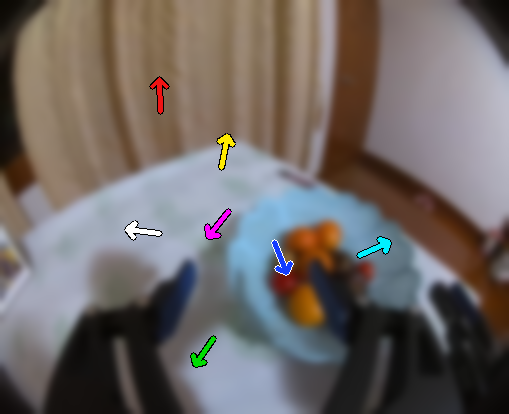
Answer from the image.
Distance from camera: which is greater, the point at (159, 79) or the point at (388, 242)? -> point at (159, 79)
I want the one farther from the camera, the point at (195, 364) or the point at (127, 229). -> point at (127, 229)
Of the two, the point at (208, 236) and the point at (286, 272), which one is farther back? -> point at (208, 236)
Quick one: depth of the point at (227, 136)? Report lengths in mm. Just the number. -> 756
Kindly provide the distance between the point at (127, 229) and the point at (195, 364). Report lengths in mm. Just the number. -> 232
